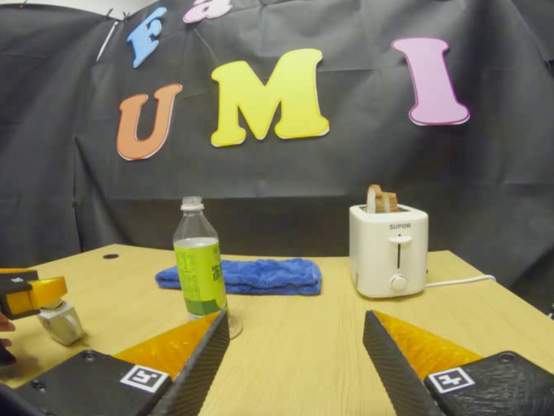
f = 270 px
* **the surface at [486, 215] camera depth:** 19.9in
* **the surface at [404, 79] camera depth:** 21.5in
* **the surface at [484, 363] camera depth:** 2.3in
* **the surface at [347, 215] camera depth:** 25.7in
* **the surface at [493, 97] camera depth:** 17.7in
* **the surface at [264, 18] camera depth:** 28.5in
